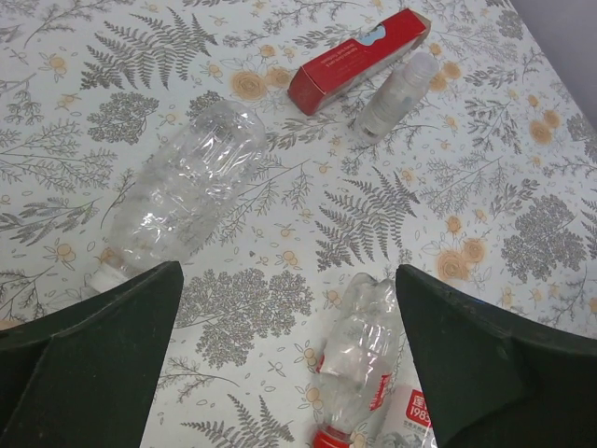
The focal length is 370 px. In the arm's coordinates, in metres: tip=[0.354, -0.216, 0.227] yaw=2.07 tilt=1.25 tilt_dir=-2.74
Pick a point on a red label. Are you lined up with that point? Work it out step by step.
Red label: pixel (417, 413)
Going straight down, the gripper lands at: (224, 321)
Error right in the image ≈ 0.159 m
Error up in the image ≈ -0.074 m
Image right, in the arm's axes = (cos(yaw), sin(yaw)) = (cos(2.07), sin(2.07)) = (-0.479, 0.878)
Image up, in the arm's axes = (-sin(yaw), cos(yaw)) = (-0.878, -0.479)
Move = error right × image right + error up × image up = 0.159 × (-0.479, 0.878) + (-0.074) × (-0.878, -0.479) = (-0.011, 0.175) m
New position = tip + move = (0.354, -0.216) + (-0.011, 0.175) = (0.343, -0.041) m
Length of the move = √((-0.011)² + 0.175²) = 0.175 m
Lined up (within 0.02 m)? 0.175 ≥ 0.02, so no
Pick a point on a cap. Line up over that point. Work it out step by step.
Cap: pixel (108, 277)
Going straight down, the gripper lands at: (224, 321)
Error right in the image ≈ -0.097 m
Error up in the image ≈ 0.025 m
Image right, in the arm's axes = (cos(yaw), sin(yaw)) = (cos(2.07), sin(2.07)) = (-0.479, 0.878)
Image up, in the arm's axes = (-sin(yaw), cos(yaw)) = (-0.878, -0.479)
Move = error right × image right + error up × image up = -0.097 × (-0.479, 0.878) + 0.025 × (-0.878, -0.479) = (0.025, -0.097) m
New position = tip + move = (0.354, -0.216) + (0.025, -0.097) = (0.379, -0.313) m
Length of the move = √(0.025² + (-0.097)²) = 0.100 m
Lined up to begin with (within 0.02 m)? 0.100 ≥ 0.02, so no
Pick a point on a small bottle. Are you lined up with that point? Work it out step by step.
Small bottle: pixel (359, 358)
Going straight down, the gripper lands at: (224, 321)
Error right in the image ≈ 0.111 m
Error up in the image ≈ -0.031 m
Image right, in the arm's axes = (cos(yaw), sin(yaw)) = (cos(2.07), sin(2.07)) = (-0.479, 0.878)
Image up, in the arm's axes = (-sin(yaw), cos(yaw)) = (-0.878, -0.479)
Move = error right × image right + error up × image up = 0.111 × (-0.479, 0.878) + (-0.031) × (-0.878, -0.479) = (-0.026, 0.112) m
New position = tip + move = (0.354, -0.216) + (-0.026, 0.112) = (0.328, -0.104) m
Length of the move = √((-0.026)² + 0.112²) = 0.115 m
Lined up (within 0.02 m)? 0.115 ≥ 0.02, so no
